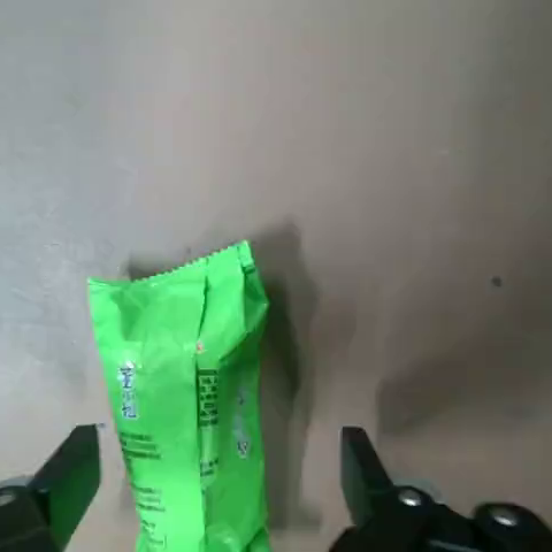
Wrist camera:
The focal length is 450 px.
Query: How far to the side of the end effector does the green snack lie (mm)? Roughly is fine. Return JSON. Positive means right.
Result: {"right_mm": -9}
